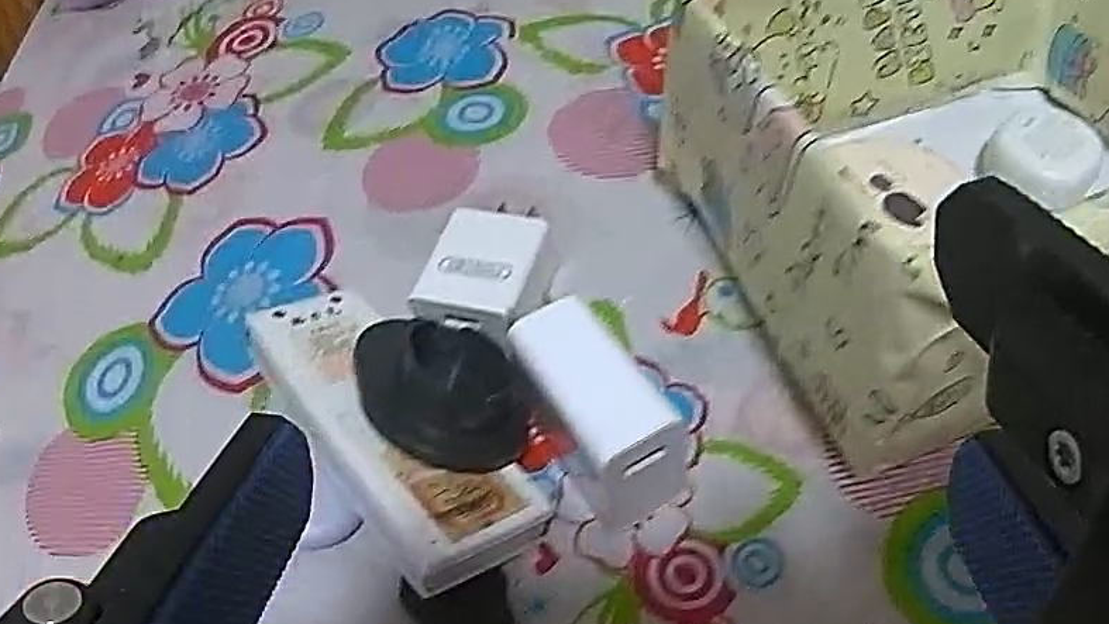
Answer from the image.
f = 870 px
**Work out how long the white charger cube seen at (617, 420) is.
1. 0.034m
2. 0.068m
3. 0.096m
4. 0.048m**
2. 0.068m

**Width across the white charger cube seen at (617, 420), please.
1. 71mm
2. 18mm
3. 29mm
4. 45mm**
3. 29mm

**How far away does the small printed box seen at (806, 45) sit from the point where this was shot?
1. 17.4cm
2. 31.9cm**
2. 31.9cm

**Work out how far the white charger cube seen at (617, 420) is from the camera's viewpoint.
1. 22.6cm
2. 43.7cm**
1. 22.6cm

